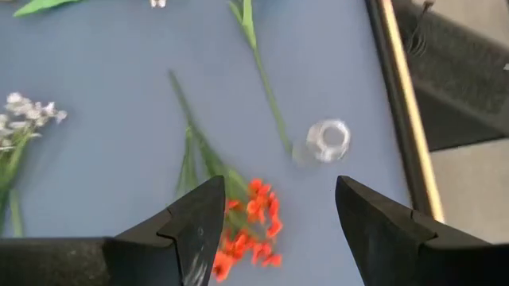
(1) How far are you from the green stem at (280, 122)? Measure from the fingertips.
Solution: 31 centimetres.
